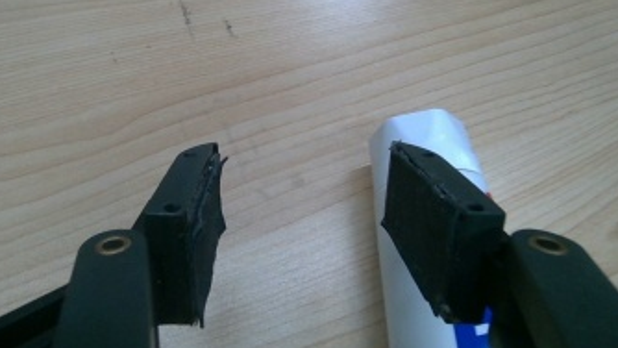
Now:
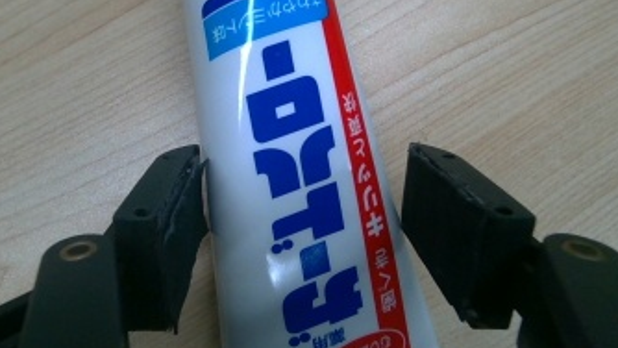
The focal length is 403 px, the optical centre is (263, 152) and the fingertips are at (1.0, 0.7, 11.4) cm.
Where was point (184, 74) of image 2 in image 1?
[371, 267]
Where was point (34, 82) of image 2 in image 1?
[235, 260]
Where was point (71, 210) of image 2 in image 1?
out of view
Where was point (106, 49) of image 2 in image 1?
[296, 240]
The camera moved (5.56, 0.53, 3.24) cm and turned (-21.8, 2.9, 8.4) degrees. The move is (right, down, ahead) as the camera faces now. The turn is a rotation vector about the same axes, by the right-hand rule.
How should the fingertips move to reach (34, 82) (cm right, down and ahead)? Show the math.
Same point in image 1: (235, 260)
Lens distortion: small
With the camera's turn undone = (235, 260) rotated by (21.8, -2.9, -8.4) degrees = (220, 109)
Parallax in x = 220 - 34 = 186 px
Pixels from centre = 220 - 263 = -43 px
Depth = (focal length * move right - pixels from centre * move ahead) / parallax = (403 * 5.56 - (-43) * 3.24) / 186 = (2240.68 - (-139.32)) / 186 = 2380 / 186 = 12.8 cm
Right of the camera = (x - centre x) * depth / focal length = (34 - 263) * 12.8 / 403 = -7.3 cm
Down from the camera = (y - centre y) * depth / focal length = (82 - 152) * 12.8 / 403 = -2.2 cm
From the fingertips = (right, down, depth) - fingertips = (-7.3, -2.2, 12.8) - (1.0, 0.7, 11.4) = (-8.3, -2.9, 1.4) cm
If I closed now, would that point be between the fingertips? no
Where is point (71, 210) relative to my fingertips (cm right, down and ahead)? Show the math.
Same point in image 1: out of view, so can't triangulate
Depth ~ 11.9 cm
Right of the camera = (x - centre x) * depth / focal length = (71 - 263) * 11.9 / 403 = -5.7 cm
Down from the camera = (y - centre y) * depth / focal length = (210 - 152) * 11.9 / 403 = 1.7 cm
From the fingertips = (right, down, depth) - fingertips = (-5.7, 1.7, 11.9) - (1.0, 0.7, 11.4) = (-6.7, 1.0, 0.5) cm
If I closed now, would that point be between the fingertips? no
